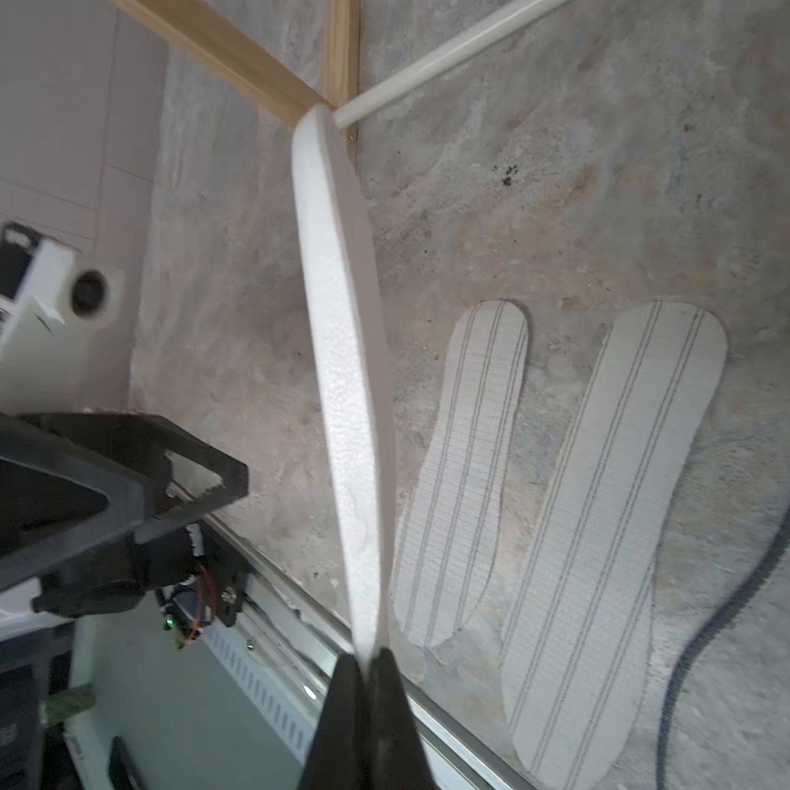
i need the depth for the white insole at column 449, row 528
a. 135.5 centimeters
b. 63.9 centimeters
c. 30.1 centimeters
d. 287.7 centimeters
c. 30.1 centimeters
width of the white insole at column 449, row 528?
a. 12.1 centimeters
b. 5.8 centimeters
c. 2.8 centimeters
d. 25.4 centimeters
b. 5.8 centimeters
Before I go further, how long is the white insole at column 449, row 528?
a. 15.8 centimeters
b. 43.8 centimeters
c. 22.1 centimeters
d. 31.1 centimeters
c. 22.1 centimeters
